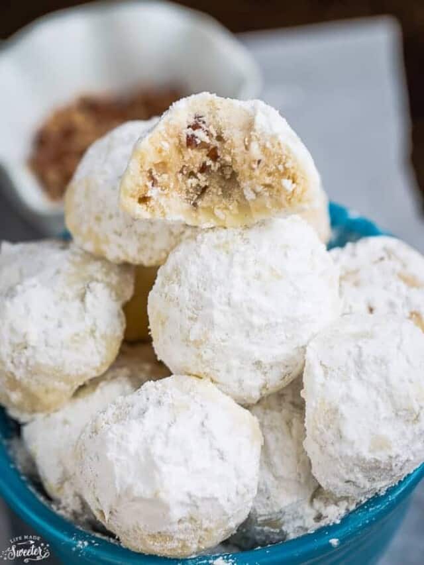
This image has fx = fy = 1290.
Is the camera more than 190 mm away from the bitten cookie at [218, 165]? (yes/no) Answer: Yes
For this image, is the spot at pixel [277, 286] less than 400 mm away from the camera? (yes/no) Answer: Yes
How far is the spot at pixel [101, 186] from where the picture was taken? Answer: 268 mm
From the camera, how far is the spot at pixel [125, 454]? Answer: 239 mm
Distance of the bitten cookie at [218, 165] relative to the spot at pixel [101, 186]? Answer: 31 mm
Tell me the distance from the viewpoint to the spot at pixel [409, 412]. Answer: 242 mm
How long would a straight line from the spot at pixel [277, 286] to the spot at pixel [125, 454] be? Answer: 43 mm
